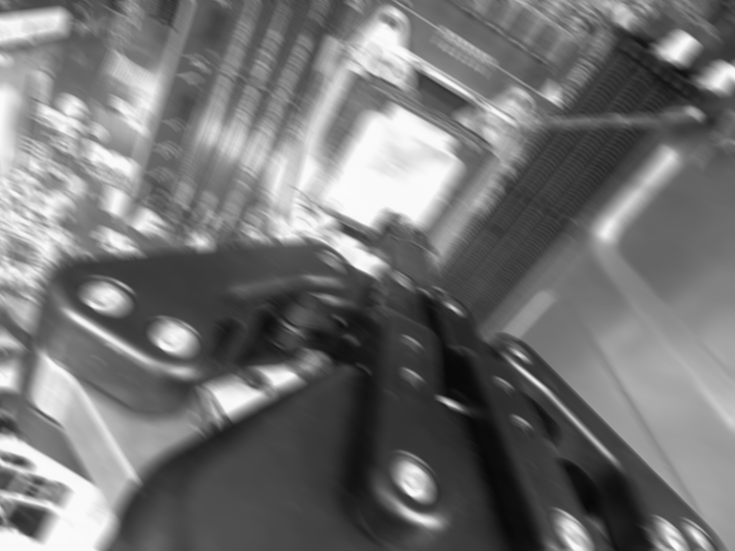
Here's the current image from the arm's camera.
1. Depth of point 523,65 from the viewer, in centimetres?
17.1
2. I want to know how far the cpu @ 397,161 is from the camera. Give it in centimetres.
18.2
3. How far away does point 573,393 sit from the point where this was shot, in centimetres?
11.2
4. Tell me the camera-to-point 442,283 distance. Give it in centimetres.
22.1
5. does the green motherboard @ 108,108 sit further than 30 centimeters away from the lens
nope
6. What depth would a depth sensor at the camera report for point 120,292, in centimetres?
7.1
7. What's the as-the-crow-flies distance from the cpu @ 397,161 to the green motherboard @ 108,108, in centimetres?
11.2
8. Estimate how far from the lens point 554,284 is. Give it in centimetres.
21.8
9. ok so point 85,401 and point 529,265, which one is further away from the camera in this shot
point 529,265
